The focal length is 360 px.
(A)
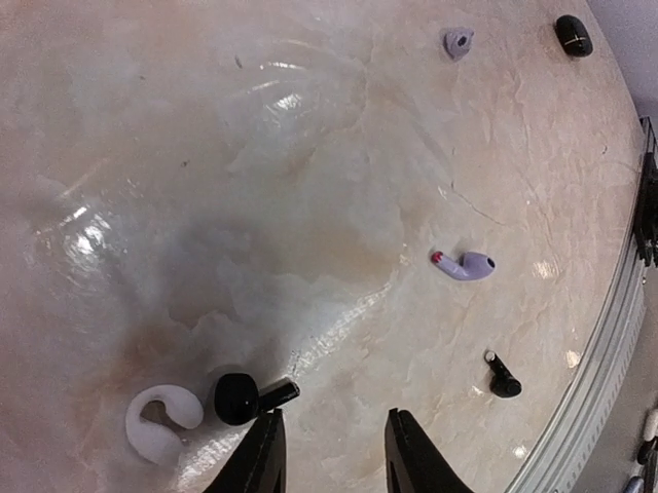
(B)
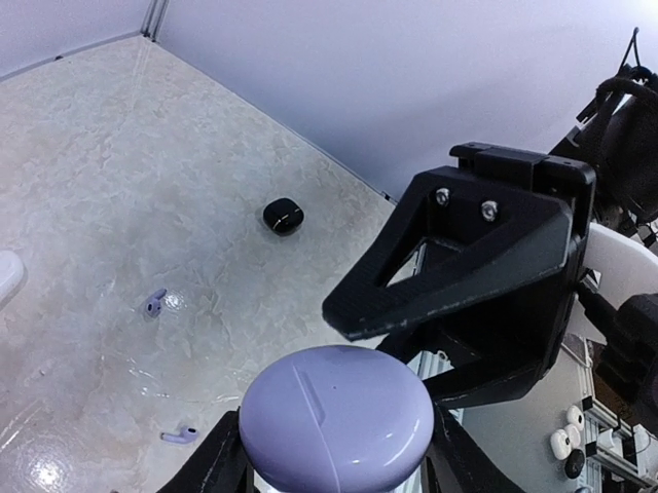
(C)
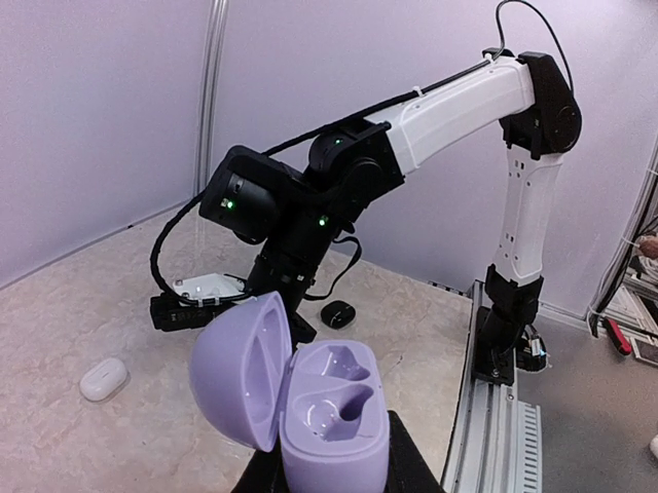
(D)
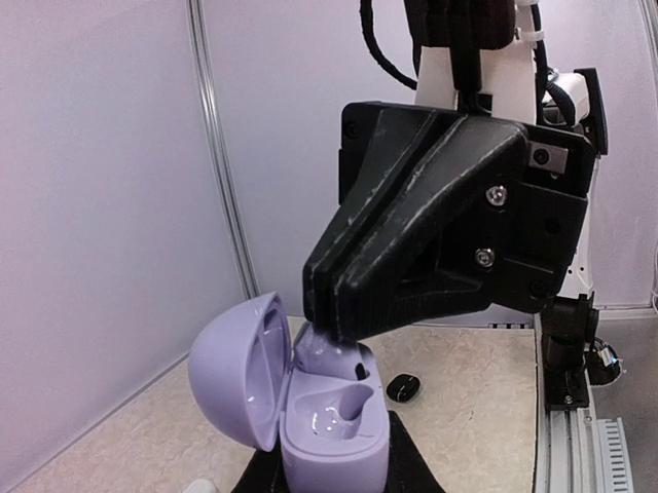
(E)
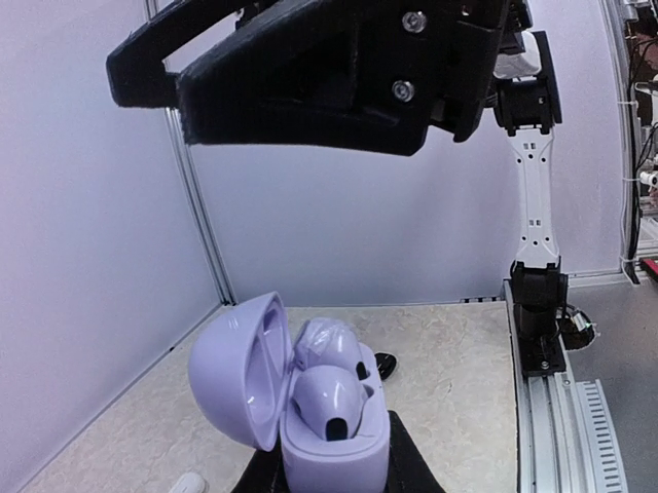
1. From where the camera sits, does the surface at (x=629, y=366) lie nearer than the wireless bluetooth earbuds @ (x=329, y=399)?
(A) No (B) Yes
(A)
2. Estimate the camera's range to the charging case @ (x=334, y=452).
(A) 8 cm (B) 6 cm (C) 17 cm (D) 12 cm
(B)
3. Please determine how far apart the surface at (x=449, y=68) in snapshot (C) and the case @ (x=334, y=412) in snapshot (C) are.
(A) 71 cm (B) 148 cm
(A)
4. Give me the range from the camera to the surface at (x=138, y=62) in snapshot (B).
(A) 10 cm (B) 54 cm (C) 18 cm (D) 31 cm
(B)
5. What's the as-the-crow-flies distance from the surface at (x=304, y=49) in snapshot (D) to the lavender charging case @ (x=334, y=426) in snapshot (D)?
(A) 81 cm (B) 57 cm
(A)
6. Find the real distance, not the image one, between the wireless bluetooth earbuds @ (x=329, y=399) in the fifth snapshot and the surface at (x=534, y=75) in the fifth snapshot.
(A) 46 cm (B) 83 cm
(A)
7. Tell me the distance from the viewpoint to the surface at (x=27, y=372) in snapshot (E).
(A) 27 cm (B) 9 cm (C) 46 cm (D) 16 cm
(C)
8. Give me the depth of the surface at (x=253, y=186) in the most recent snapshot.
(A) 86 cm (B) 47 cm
(A)
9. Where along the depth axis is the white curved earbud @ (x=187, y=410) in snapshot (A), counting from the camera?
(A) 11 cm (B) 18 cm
(A)
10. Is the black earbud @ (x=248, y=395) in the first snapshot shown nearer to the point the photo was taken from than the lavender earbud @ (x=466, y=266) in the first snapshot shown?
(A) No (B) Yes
(B)
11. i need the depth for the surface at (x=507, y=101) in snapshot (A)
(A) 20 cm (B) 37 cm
(A)
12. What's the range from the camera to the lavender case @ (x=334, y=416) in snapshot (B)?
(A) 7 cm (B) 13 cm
(A)
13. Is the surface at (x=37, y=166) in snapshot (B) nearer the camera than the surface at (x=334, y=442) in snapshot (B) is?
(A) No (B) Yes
(A)
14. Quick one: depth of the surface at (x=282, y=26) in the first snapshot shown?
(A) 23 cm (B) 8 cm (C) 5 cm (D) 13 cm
(D)
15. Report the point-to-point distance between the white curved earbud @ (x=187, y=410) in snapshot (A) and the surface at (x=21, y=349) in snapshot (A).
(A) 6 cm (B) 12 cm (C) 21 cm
(A)
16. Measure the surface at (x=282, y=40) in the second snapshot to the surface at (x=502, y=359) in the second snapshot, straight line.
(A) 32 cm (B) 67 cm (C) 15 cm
(B)
